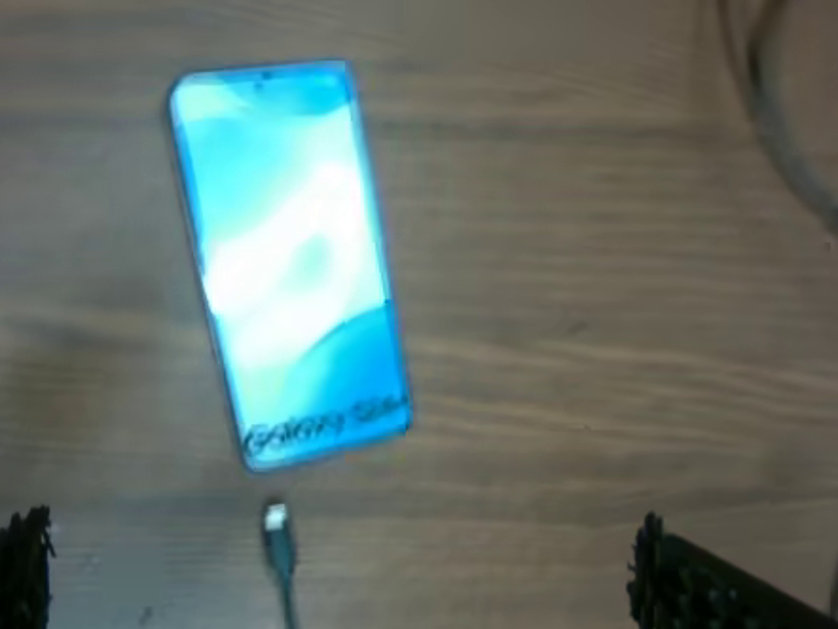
For the fingertips to be even with the phone @ (x=266, y=120), the arm must advance 188 mm.
The lateral move that lines the hand up with the phone @ (x=266, y=120) is 32 mm to the left.
Seen from the wrist camera, the phone @ (x=266, y=120) sits off the gripper axis vertically, at 44 mm up.
